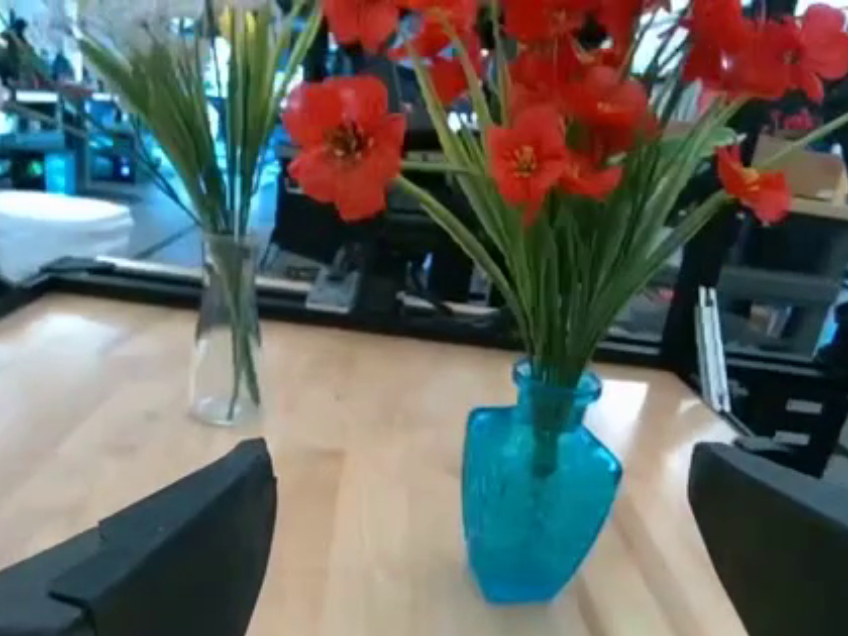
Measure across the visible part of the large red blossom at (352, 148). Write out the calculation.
True size ≈ 4.0 cm
Edge pixels: (301, 148), (400, 148)
Size in the image = 400 - 301 = 99 px
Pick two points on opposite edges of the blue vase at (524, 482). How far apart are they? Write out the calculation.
True size ≈ 7.9 cm
Edge pixels: (463, 482), (618, 482)
Size in the image = 618 - 463 = 155 px
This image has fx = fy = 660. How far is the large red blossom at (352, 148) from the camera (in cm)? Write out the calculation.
Depth = focal length · true size / size in the image = 660 · 4.0 / 99 = 26.7 cm
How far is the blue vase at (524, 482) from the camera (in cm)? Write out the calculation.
Depth = focal length · true size / size in the image = 660 · 7.9 / 155 = 33.6 cm
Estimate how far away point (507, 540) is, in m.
0.334
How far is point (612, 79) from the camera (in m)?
0.225
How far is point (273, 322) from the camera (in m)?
0.740
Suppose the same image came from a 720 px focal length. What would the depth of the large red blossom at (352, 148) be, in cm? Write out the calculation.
Depth = focal length · true size / size in the image = 720 · 4.0 / 99 = 29.1 cm
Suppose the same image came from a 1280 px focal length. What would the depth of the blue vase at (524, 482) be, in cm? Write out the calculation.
Depth = focal length · true size / size in the image = 1280 · 7.9 / 155 = 65.2 cm
